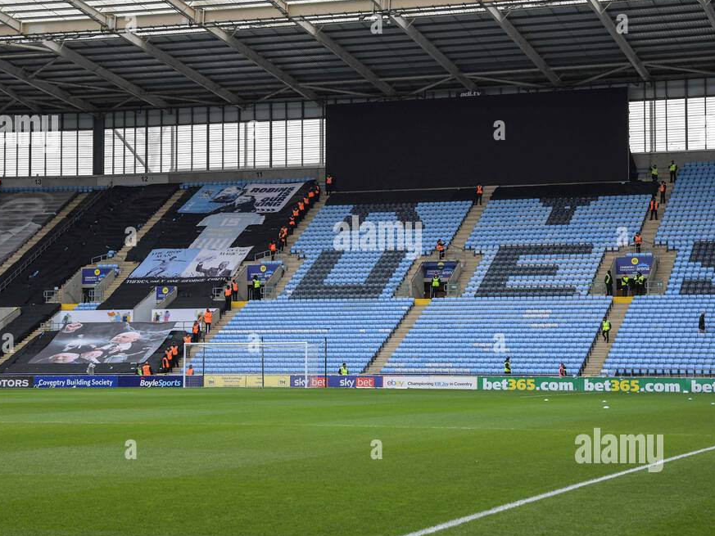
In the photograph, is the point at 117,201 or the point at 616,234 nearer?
the point at 616,234

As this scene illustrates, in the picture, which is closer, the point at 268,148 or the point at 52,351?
the point at 52,351

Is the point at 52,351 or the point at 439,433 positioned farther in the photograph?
the point at 52,351

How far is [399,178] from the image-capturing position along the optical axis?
213 ft

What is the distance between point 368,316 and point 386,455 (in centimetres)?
3899

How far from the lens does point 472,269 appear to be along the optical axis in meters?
58.1

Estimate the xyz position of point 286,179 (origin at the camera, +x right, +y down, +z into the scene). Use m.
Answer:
(-4.47, -5.55, 69.07)

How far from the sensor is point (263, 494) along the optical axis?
38.1 feet

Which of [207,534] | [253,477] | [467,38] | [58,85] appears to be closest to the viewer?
[207,534]

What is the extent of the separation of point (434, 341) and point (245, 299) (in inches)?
513

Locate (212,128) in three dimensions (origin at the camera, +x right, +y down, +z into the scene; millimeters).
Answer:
(-9244, -8935, 70309)

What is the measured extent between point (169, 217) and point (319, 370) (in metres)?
20.5

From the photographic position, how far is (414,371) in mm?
49992

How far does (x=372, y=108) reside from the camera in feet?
214

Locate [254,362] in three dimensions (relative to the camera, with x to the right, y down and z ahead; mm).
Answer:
(-4937, 4510, 52631)

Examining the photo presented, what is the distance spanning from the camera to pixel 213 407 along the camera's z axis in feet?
102

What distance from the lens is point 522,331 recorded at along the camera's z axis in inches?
2023

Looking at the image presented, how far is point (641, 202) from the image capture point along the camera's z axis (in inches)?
2338

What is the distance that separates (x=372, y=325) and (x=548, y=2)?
1767 centimetres

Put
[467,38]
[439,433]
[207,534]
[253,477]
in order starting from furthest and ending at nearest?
[467,38], [439,433], [253,477], [207,534]

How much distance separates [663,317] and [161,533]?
4368 cm

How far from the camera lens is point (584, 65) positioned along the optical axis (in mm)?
57649

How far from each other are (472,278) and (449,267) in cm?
156
